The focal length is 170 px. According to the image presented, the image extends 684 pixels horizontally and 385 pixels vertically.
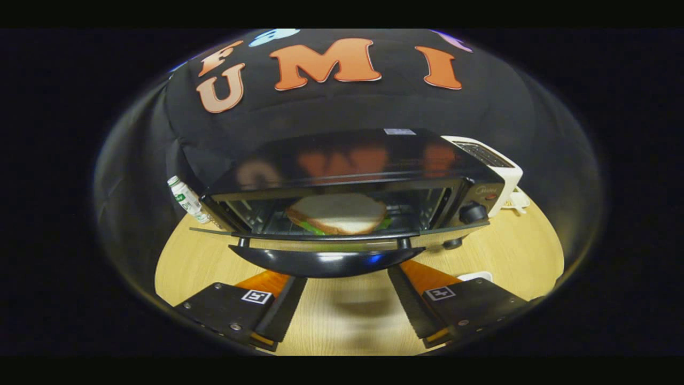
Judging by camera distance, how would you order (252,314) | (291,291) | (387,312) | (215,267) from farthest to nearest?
(215,267)
(387,312)
(291,291)
(252,314)

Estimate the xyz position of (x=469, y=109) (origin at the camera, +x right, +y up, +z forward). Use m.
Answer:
(0.519, 0.437, 0.502)

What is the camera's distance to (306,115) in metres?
0.602

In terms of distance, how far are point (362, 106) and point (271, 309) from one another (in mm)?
691

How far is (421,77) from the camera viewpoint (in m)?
0.452

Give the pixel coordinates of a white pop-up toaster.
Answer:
(494, 163)

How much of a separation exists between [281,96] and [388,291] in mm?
766

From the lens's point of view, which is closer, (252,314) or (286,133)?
(252,314)

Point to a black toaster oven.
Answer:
[347,160]

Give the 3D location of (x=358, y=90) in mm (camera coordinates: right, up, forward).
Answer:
(45, 457, 522)

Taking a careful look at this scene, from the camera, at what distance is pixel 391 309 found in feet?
0.663

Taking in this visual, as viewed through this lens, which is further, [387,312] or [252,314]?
[387,312]

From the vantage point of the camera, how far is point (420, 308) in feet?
0.226

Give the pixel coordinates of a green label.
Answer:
[187,199]

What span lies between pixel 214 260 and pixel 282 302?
361 millimetres

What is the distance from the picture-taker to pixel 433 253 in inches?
10.85

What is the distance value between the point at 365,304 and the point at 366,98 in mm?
692

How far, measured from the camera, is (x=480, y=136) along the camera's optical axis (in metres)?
0.573

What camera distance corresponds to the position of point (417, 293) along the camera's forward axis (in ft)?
0.271

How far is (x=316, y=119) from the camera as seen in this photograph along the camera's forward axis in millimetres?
615
